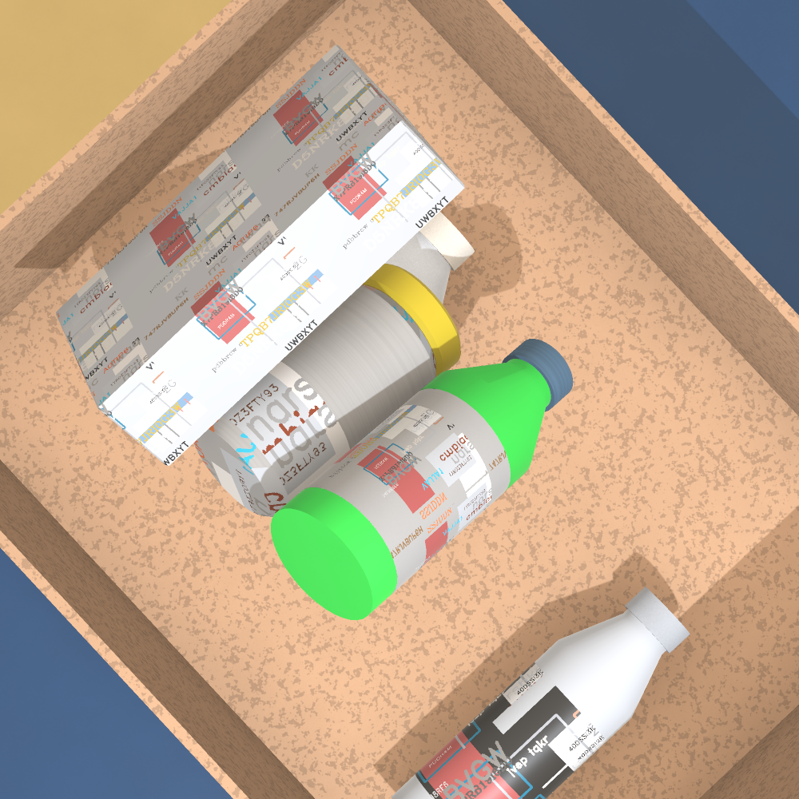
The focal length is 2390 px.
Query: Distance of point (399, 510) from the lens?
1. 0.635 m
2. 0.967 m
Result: 2
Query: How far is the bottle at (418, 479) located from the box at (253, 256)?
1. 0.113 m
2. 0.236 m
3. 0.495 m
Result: 1
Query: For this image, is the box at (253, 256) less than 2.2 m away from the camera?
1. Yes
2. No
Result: 1
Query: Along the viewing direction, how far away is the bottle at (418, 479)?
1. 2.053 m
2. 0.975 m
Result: 2
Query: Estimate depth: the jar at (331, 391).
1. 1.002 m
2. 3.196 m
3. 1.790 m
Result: 1
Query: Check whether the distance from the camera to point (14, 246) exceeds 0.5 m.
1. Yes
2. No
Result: 1
